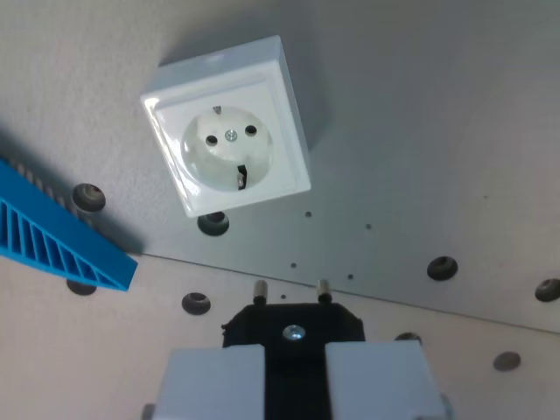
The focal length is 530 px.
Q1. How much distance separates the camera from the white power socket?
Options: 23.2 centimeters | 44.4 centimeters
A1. 23.2 centimeters

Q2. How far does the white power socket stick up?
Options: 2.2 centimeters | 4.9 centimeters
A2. 4.9 centimeters

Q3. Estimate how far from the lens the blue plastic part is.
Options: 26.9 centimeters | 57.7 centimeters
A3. 26.9 centimeters

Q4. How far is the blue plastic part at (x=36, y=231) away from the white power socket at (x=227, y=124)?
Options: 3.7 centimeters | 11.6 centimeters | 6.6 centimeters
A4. 11.6 centimeters

